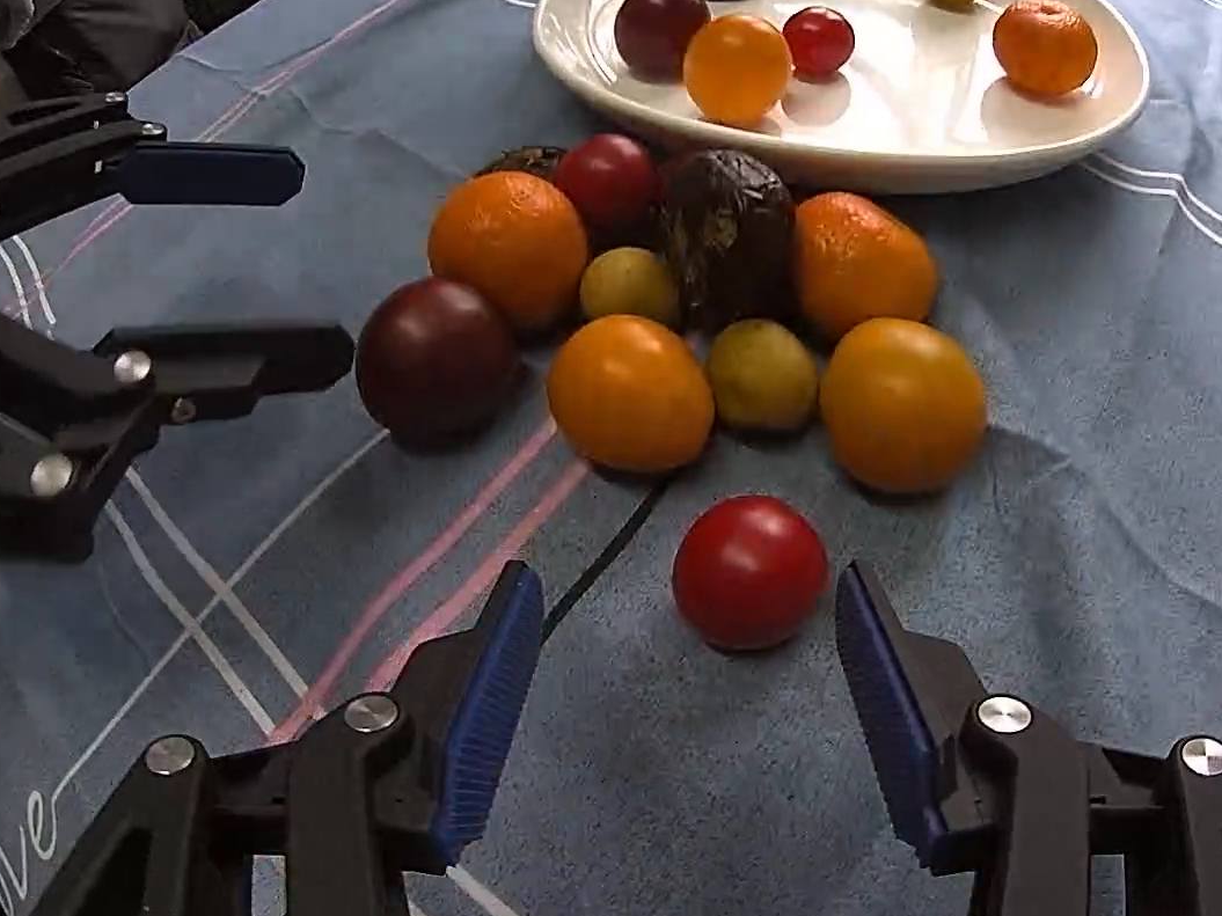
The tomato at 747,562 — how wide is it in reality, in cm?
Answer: roughly 3.0cm
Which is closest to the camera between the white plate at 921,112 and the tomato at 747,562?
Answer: The tomato is in front.
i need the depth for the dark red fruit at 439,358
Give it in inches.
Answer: The dark red fruit at 439,358 sits about 6.3in away.
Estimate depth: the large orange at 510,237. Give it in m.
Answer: 0.173m, roughly.
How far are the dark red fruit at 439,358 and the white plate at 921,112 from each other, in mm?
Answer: Close to 195mm.
